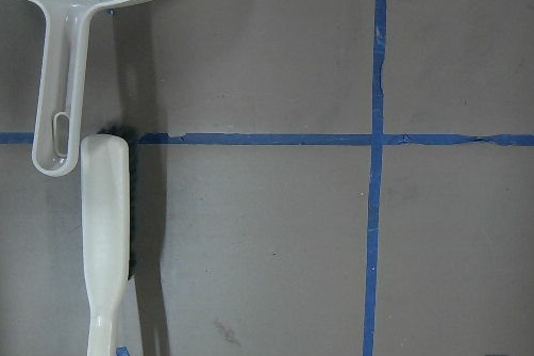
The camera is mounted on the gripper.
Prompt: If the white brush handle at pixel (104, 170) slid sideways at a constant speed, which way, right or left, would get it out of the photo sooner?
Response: left

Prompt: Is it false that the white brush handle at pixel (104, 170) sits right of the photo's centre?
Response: yes

